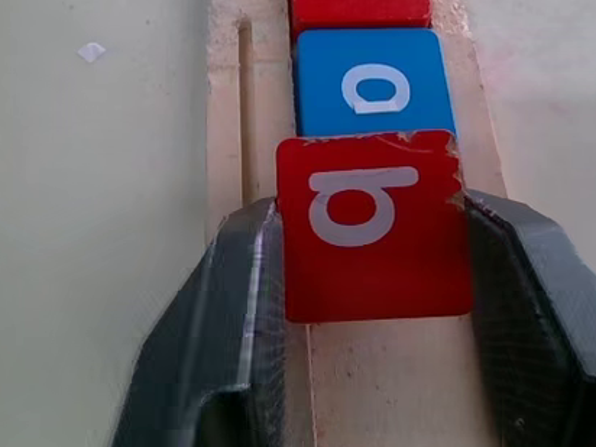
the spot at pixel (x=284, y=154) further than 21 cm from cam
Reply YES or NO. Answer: NO
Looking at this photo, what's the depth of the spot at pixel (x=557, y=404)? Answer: I'd say 6.2 cm.
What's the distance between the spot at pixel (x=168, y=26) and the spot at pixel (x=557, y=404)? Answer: Just about 11.2 cm.
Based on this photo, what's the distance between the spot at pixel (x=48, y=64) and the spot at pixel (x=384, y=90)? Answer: Just about 7.7 cm.
